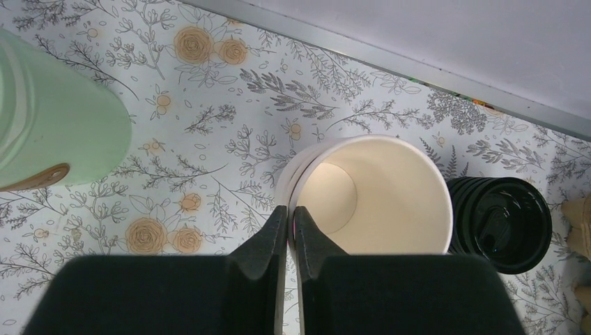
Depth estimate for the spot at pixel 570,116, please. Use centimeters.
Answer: 39.4 centimeters
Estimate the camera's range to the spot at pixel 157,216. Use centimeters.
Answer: 30.4 centimeters
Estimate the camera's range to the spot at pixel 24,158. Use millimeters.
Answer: 174 millimeters
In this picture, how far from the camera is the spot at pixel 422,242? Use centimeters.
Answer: 17.3 centimeters
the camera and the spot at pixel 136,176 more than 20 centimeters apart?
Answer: yes
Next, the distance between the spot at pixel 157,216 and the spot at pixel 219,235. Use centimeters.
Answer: 6.5 centimeters
